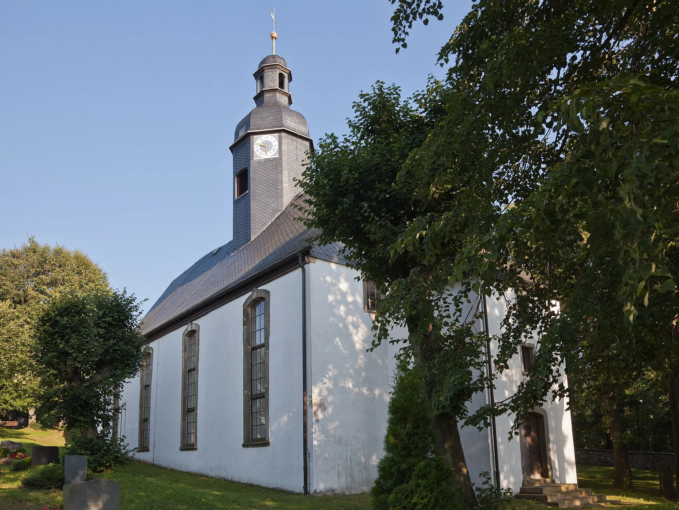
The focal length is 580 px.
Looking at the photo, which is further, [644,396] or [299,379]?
[644,396]

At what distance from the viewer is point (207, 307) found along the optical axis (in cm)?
2005

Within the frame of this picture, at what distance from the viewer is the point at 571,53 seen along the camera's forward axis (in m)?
7.09

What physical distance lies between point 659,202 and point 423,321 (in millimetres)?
4930

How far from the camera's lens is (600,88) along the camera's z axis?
4.03 m

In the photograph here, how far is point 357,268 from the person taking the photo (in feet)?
38.4

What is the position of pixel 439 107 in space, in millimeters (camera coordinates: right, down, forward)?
(1951, -2861, 11289)

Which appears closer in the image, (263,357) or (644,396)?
(263,357)

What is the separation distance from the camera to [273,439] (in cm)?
1509

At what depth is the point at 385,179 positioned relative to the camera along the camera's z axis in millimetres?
11086

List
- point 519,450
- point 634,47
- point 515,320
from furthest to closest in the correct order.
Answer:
1. point 519,450
2. point 515,320
3. point 634,47

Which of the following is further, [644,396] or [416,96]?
[644,396]

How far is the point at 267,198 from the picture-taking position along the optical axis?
2230 centimetres

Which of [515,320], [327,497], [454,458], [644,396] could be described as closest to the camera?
[515,320]

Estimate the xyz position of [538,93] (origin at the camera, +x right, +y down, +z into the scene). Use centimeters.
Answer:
(251, -203, 730)

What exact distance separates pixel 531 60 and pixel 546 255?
300 centimetres

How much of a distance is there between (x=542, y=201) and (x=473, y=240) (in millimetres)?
1370

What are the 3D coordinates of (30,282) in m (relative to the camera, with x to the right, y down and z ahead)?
(-20.14, 1.81, 37.84)

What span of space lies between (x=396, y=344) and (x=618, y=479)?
10.3 metres

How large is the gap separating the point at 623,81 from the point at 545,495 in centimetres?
1412

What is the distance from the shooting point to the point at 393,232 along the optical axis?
34.9ft

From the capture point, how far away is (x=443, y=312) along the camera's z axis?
9.77m

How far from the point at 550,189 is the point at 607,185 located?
103cm
